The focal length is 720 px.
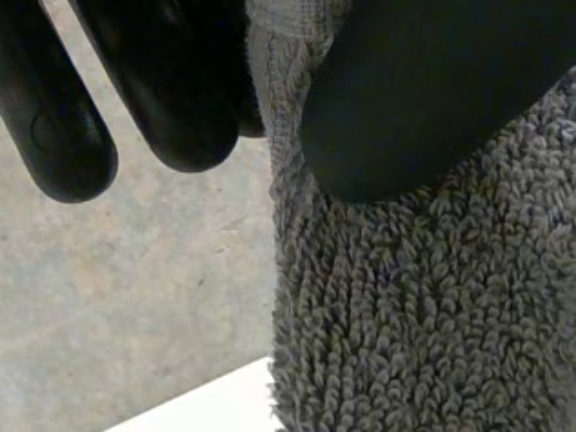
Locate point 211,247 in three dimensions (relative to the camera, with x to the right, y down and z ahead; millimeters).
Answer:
(-79, 32, 743)

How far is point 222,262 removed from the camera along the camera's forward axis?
0.746 m

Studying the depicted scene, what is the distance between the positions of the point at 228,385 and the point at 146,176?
0.226 m

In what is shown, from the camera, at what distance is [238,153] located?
2.427ft

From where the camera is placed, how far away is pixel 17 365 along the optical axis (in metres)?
0.710

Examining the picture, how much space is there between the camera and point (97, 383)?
729 millimetres

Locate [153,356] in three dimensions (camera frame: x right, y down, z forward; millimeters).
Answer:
(-138, 144, 739)

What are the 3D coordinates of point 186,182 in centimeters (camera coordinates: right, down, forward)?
(-10.4, -3.5, 73.0)

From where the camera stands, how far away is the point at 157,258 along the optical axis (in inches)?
28.78

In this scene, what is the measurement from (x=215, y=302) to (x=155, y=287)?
0.210ft

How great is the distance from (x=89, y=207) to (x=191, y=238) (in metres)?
0.107

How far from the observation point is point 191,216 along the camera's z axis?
0.735 metres

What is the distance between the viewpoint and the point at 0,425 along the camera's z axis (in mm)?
712

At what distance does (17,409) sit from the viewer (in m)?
0.714

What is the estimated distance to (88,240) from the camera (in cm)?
71.4

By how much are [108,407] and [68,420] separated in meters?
0.041
